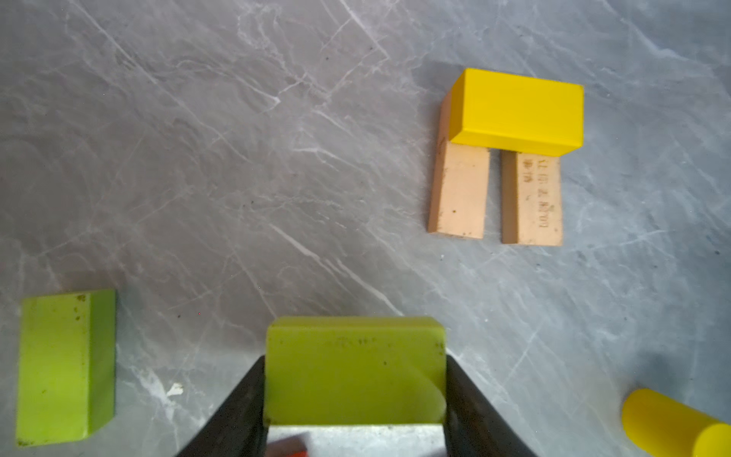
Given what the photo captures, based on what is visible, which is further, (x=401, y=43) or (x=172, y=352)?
(x=401, y=43)

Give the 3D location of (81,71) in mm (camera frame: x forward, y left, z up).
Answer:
(141, 152, 79)

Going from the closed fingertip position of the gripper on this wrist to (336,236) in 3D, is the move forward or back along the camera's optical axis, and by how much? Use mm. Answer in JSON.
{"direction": "forward", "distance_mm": 48}

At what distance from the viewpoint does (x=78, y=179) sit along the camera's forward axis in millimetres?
136

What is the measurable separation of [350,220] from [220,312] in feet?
0.269

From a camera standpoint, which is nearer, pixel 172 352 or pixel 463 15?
pixel 172 352

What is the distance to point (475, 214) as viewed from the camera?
0.133 m

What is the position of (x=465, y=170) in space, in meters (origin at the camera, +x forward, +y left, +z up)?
(0.134, -0.057, 0.026)

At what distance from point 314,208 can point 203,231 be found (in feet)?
0.198

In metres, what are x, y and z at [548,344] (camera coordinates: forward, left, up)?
(0.145, -0.108, -0.063)

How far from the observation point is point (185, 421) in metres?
0.130

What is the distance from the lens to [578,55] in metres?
0.161

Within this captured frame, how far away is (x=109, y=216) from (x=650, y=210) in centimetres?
31.0

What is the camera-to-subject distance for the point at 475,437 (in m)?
0.066

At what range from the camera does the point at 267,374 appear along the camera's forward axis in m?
0.084

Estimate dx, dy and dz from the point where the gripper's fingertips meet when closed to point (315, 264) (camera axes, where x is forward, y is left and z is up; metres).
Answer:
(0.046, 0.022, 0.030)

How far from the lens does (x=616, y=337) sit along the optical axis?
0.483 feet

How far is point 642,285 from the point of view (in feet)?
0.495

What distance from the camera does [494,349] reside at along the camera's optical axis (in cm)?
14.2

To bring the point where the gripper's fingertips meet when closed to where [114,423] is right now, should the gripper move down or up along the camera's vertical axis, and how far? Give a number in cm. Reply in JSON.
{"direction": "down", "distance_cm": 4.3}

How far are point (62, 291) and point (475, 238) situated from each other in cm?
21.5

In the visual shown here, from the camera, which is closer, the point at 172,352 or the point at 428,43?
the point at 172,352

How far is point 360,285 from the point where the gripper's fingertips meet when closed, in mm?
51

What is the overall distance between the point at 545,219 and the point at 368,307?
104mm

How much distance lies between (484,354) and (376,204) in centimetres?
9.8
